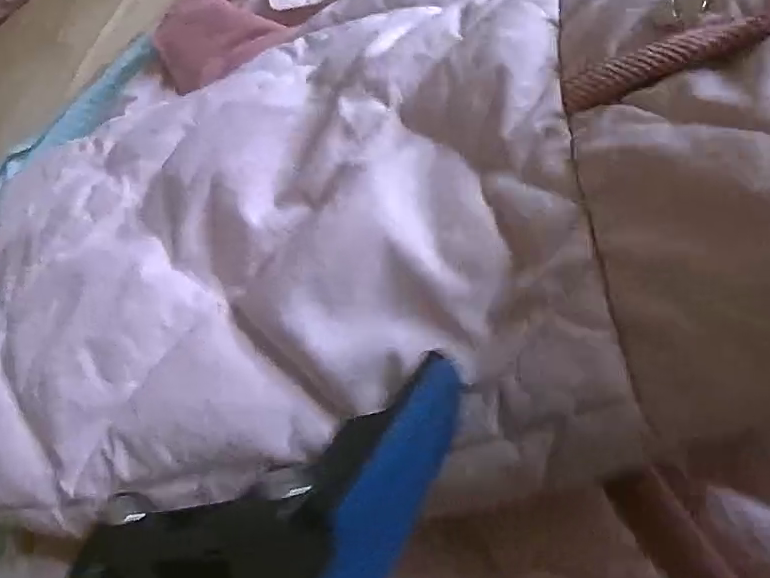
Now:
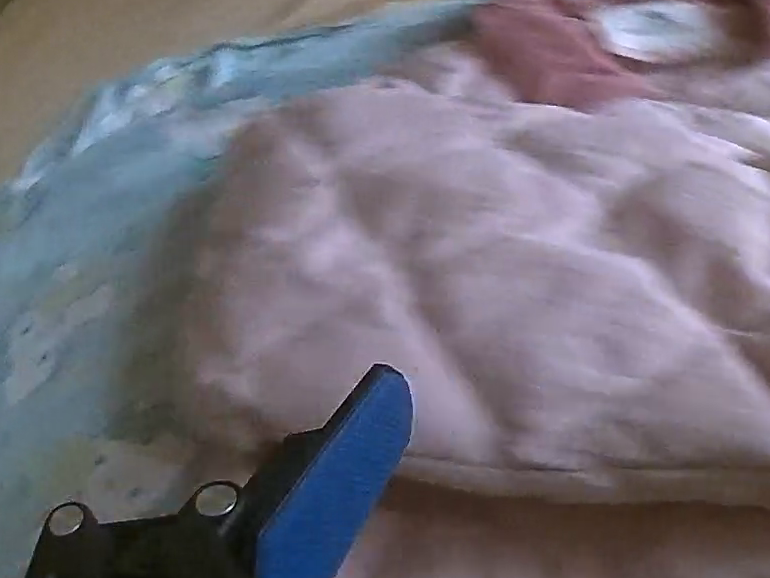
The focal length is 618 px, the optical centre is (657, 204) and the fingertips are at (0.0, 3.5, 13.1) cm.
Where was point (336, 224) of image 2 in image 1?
out of view
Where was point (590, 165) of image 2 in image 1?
[142, 151]
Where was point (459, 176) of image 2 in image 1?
[47, 216]
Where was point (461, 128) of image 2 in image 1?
[70, 168]
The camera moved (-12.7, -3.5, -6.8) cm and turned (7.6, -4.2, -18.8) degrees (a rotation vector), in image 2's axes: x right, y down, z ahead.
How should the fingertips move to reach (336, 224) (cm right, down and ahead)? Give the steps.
In image 1: out of view, so can't triangulate
Depth by eye ≈ 20.4 cm
Right of the camera ≈ -11.7 cm
Down from the camera ≈ 0.7 cm
Offset = (right, down, depth) − fingertips = (-11.7, 0.7, 20.4) − (0.0, 3.5, 13.1) = (-11.7, -2.8, 7.3) cm
Would closing now pinch that exact spot? no
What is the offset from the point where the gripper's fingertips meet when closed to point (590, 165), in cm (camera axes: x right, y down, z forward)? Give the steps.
In image 1: (142, 151)
Lens distortion: too large to triangulate
Depth by eye ≈ 25.1 cm
Right of the camera = (x − centre x) × depth / focal length = (590 − 657) × 25.1 / 618 = -2.7 cm
Down from the camera = (y − centre y) × depth / focal length = (165 − 204) × 25.1 / 618 = -1.6 cm
Offset = (right, down, depth) − fingertips = (-2.7, -1.6, 25.1) − (0.0, 3.5, 13.1) = (-2.7, -5.1, 12.0) cm
Would closing now pinch that exact spot? no
